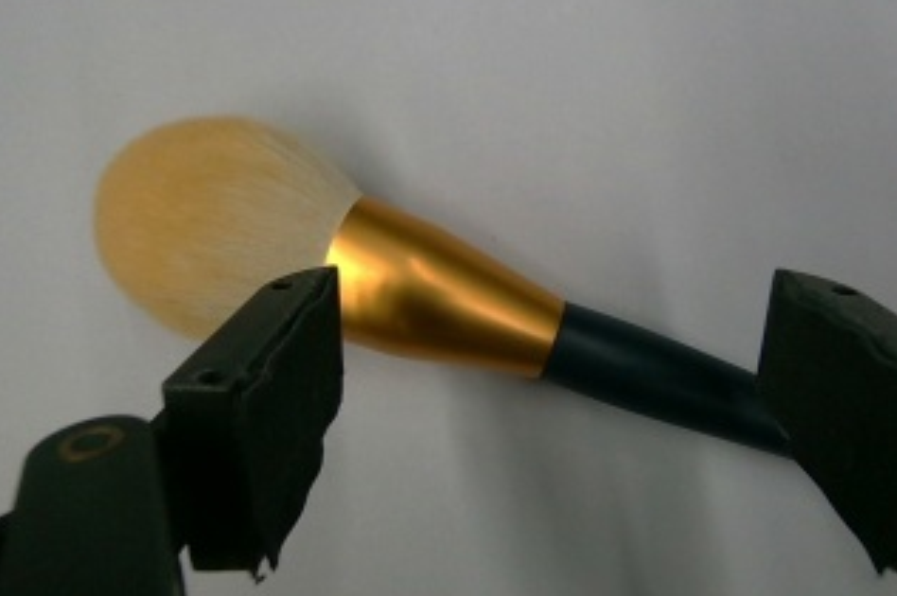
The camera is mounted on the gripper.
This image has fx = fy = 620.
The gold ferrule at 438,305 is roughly 2.5 cm across.
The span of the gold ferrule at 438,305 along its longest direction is 4.8 cm.
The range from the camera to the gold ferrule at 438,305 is 12.2 cm.
